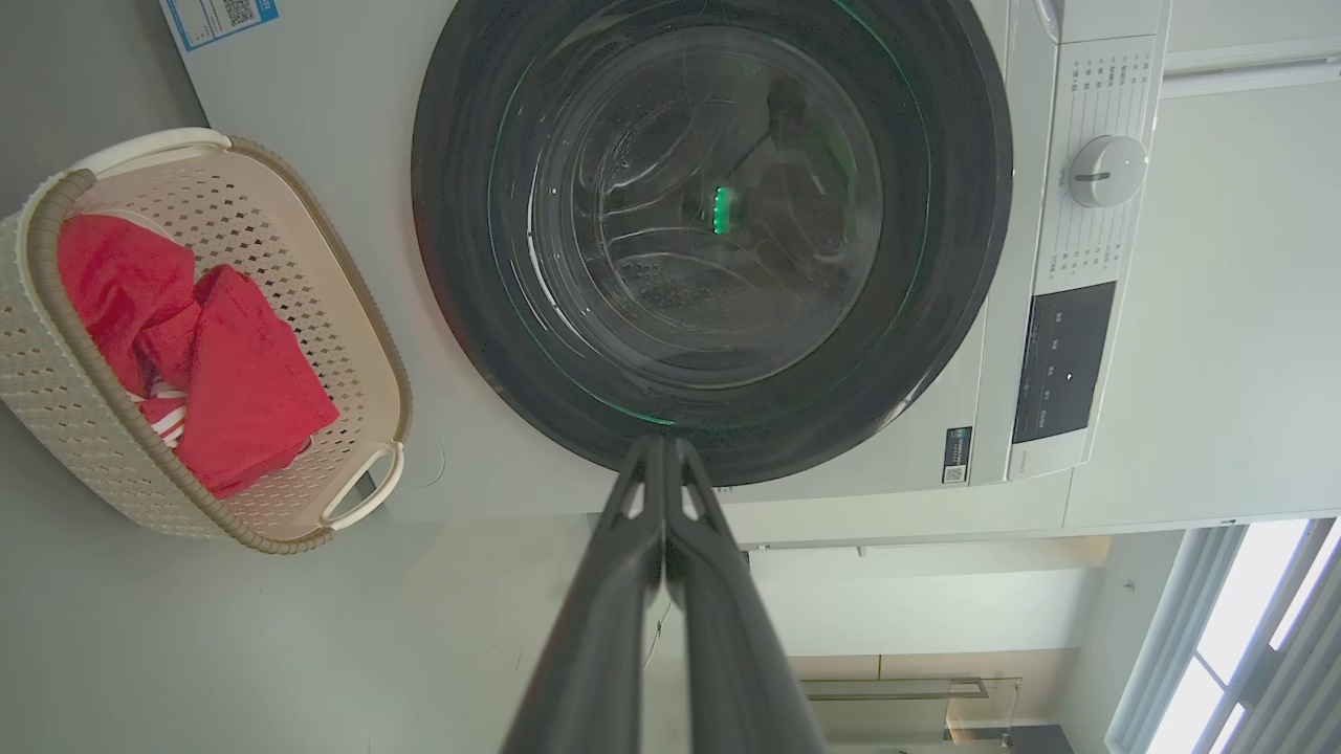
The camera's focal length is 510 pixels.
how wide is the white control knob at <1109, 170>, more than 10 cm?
No
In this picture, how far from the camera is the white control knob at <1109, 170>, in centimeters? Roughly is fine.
41 cm
